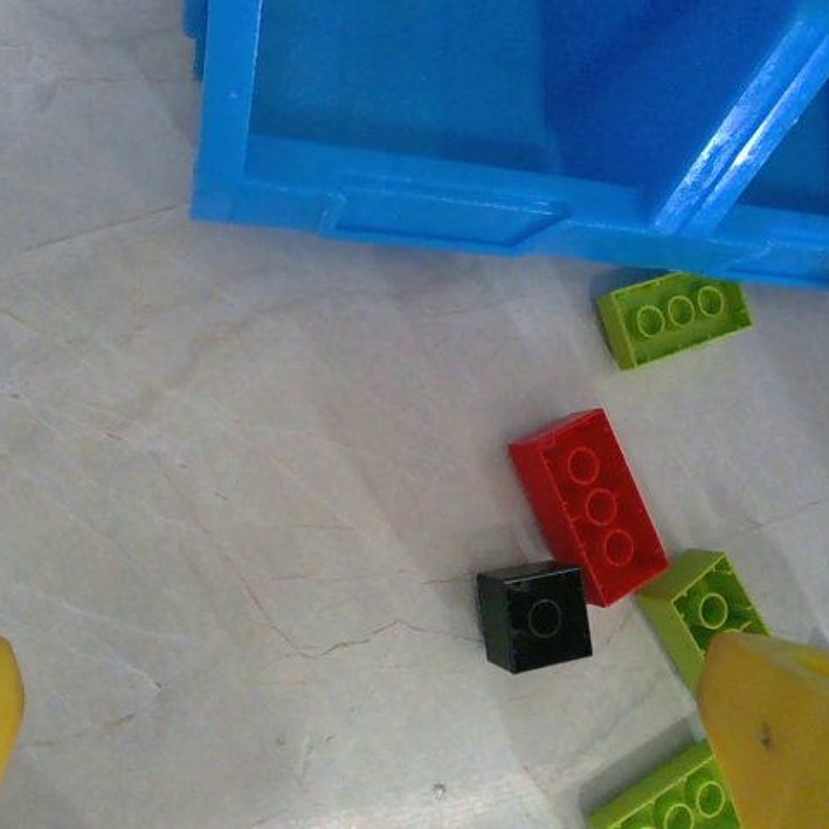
On a mirror-reversed display of this view, which side of the small black square brick at x=532, y=612 would the green lego at x=683, y=795 show up on, left or right?
Answer:
left
Suppose the robot is aiming for the lime-green lego at x=667, y=315 but is positioned above the small black square brick at x=532, y=612 by mistake. To fix this, should it move left or right?
Answer:
right
